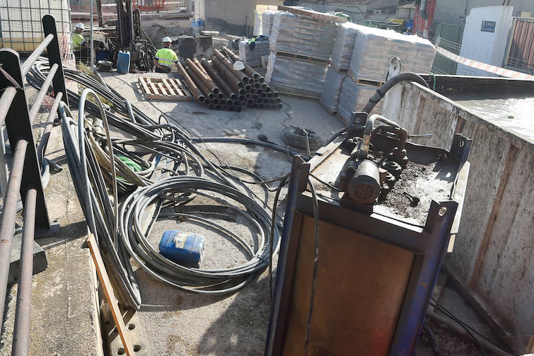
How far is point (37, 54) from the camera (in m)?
3.132
